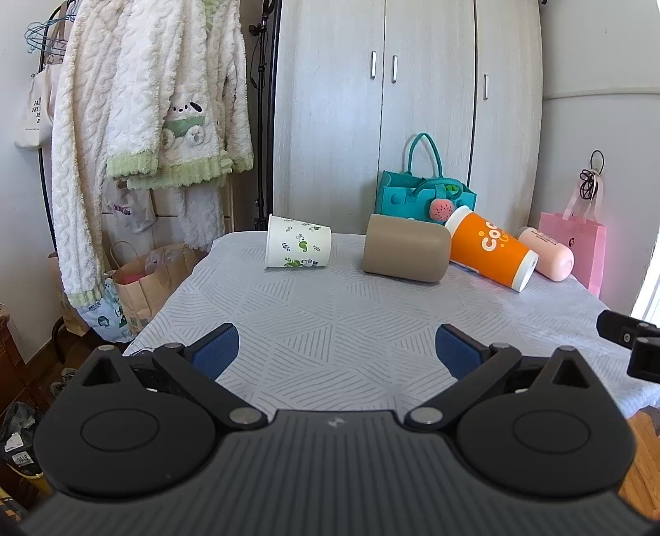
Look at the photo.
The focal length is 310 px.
> How far into the scene is the spot at pixel (591, 307), counting from the camera?
[A] 628 millimetres
[B] 173 millimetres
[C] 329 millimetres
C
> Looking at this photo, what's the depth of the spot at pixel (181, 141)?
[A] 408 millimetres
[B] 605 millimetres
B
> In this picture, how far from the camera is the plain tan cup seen at (406, 254)?
[A] 175 millimetres
[B] 363 millimetres
B
> Tell me how far into the scene the white paper cup seen at (297, 246) sits, measured from the camera.
[A] 187 millimetres
[B] 375 millimetres
[C] 93 millimetres
B
